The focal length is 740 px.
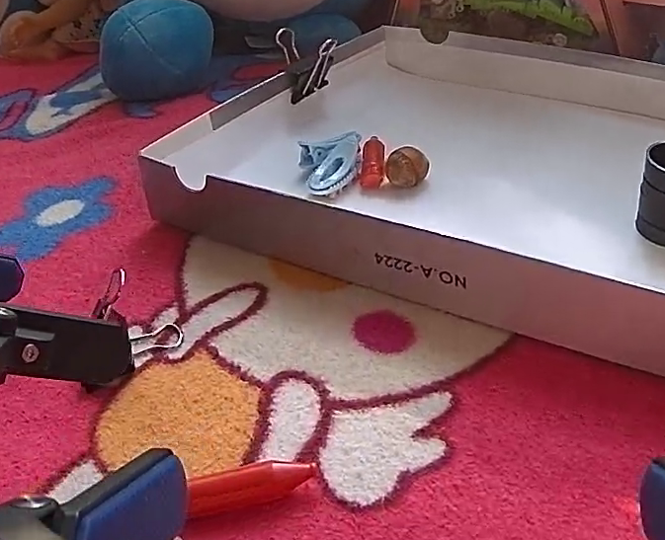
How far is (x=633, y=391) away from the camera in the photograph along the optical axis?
226 millimetres

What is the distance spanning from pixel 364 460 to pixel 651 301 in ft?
0.335

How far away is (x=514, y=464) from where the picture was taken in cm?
21.0

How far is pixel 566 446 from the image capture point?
0.212 meters

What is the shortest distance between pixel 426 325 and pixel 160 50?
295mm

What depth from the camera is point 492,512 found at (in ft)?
0.644

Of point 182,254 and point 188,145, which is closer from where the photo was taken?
point 182,254

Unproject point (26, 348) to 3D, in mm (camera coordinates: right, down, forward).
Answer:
(-87, 22, 196)

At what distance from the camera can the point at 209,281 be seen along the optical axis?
302 millimetres

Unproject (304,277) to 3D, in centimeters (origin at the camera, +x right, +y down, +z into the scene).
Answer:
(-1.1, 0.3, 29.8)

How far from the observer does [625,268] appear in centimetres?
28.2

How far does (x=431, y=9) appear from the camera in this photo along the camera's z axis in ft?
1.642

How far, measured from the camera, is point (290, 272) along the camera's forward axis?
30.0cm

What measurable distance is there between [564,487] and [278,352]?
110 millimetres

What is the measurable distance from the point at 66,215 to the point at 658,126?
327mm

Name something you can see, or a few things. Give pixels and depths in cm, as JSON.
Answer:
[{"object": "binder clip", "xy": [153, 334], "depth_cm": 27.6}, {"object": "red crayon", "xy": [252, 487], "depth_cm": 20.1}]

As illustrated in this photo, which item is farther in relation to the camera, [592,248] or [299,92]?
[299,92]

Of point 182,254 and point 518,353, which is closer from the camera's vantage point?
point 518,353
